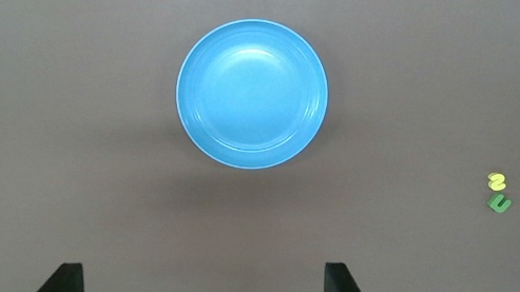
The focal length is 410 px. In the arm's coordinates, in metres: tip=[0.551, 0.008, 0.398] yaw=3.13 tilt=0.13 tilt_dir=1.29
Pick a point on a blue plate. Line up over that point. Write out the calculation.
Blue plate: pixel (252, 95)
Where the gripper would land: (233, 101)
Offset right in the image: about 0.026 m
Offset up in the image: about 0.007 m
Image right, in the arm's axes = (cos(yaw), sin(yaw)) = (cos(3.13), sin(3.13)) = (-1.000, 0.012)
Image up, in the arm's axes = (-sin(yaw), cos(yaw)) = (-0.012, -1.000)
Move = offset right * image right + offset up * image up = 0.026 * (-1.000, 0.012) + 0.007 * (-0.012, -1.000) = (-0.026, -0.007) m
Goal = tip + move = (0.551, 0.008) + (-0.026, -0.007) = (0.525, 0.001) m
Length of the move = sqrt((-0.026)^2 + (-0.007)^2) = 0.027 m
Lined up to begin with (within 0.02 m)? 0.027 >= 0.02, so no
